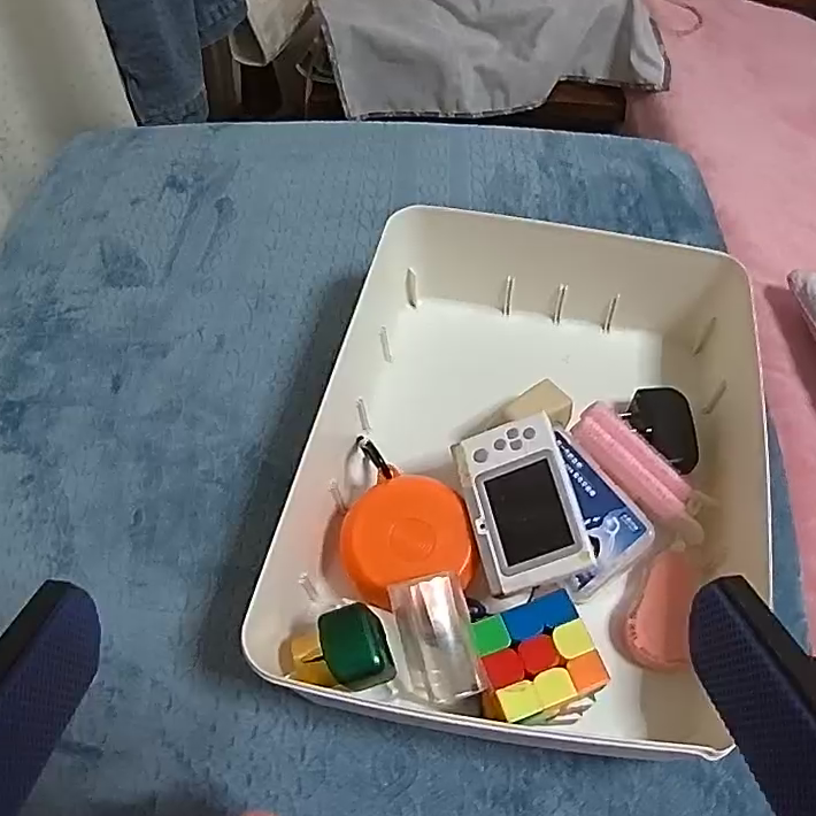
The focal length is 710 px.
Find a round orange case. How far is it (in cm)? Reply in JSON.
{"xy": [407, 543], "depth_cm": 37.1}
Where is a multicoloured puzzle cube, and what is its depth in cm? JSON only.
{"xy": [537, 655], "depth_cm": 31.9}
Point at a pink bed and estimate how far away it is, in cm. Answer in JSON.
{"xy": [767, 155], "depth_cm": 84.7}
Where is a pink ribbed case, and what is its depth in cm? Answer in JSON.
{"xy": [629, 454], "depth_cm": 39.6}
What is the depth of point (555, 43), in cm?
98.0
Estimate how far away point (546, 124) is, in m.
1.07
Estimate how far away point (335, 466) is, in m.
0.41
